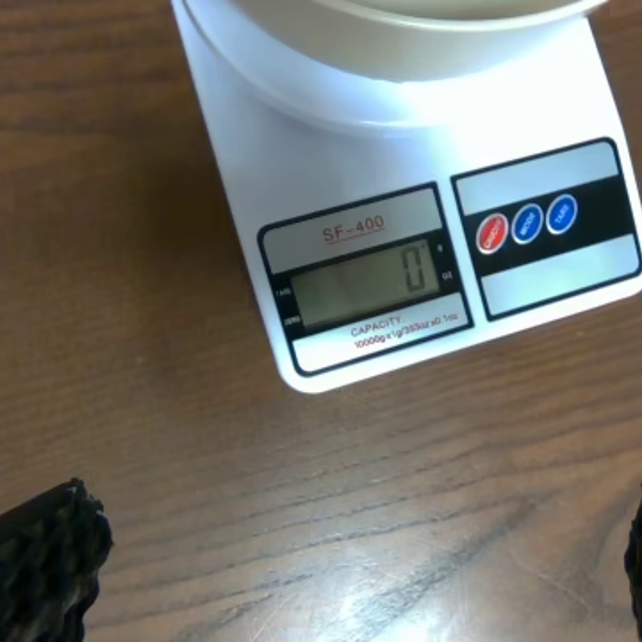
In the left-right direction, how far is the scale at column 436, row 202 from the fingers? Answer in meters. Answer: 0.024 meters right.
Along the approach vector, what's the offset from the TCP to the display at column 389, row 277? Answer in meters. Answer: 0.125 meters.
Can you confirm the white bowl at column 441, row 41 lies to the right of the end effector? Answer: Yes.
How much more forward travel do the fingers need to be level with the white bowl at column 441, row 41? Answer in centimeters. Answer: 8.2 centimeters.
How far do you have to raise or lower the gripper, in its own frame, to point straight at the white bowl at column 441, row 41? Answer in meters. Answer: 0.072 meters up.
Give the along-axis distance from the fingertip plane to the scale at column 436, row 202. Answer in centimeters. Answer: 13.9 centimeters.
